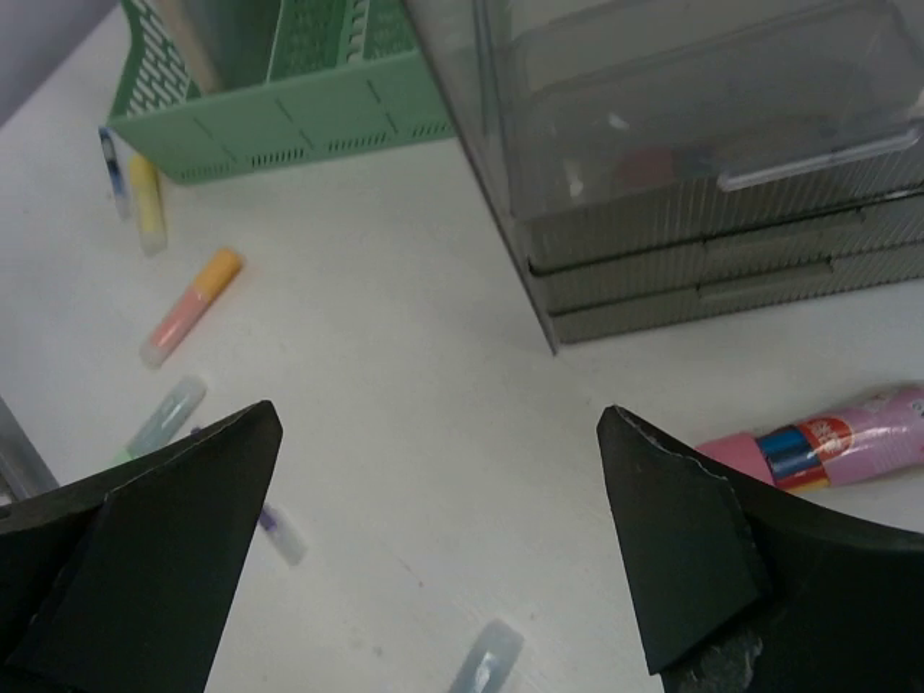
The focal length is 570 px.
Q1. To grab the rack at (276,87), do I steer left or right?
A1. left

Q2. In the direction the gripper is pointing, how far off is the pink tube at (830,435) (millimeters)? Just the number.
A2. 68

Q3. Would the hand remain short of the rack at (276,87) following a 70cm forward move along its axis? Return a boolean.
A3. False

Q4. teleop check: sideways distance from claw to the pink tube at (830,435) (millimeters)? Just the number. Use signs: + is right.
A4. 193

